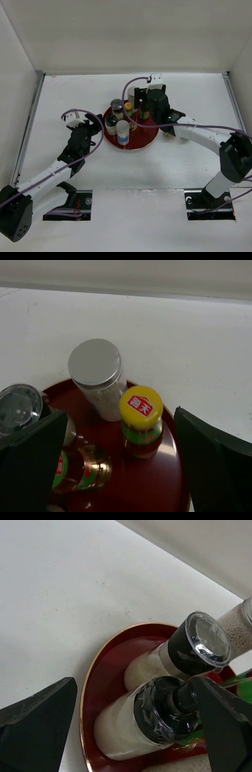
### How far is the tray at pixel (91, 712) from where the fingertips are? (Unit: centimeters) Return JSON.
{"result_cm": 16.9}

